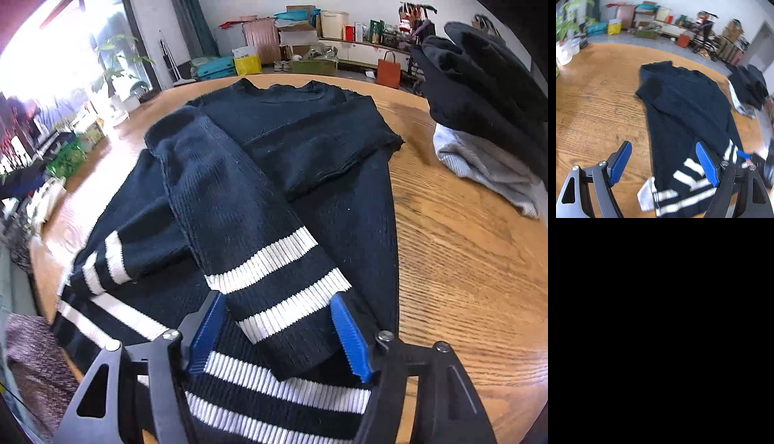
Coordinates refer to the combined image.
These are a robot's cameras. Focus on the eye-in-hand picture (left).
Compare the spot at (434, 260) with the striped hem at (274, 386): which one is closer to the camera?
the striped hem at (274, 386)
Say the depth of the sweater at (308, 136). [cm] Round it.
19 cm
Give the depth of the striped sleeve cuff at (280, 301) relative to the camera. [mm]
110 mm
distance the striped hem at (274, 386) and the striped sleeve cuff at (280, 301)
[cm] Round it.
5 cm
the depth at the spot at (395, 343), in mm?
63 mm
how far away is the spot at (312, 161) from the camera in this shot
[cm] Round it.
16 cm
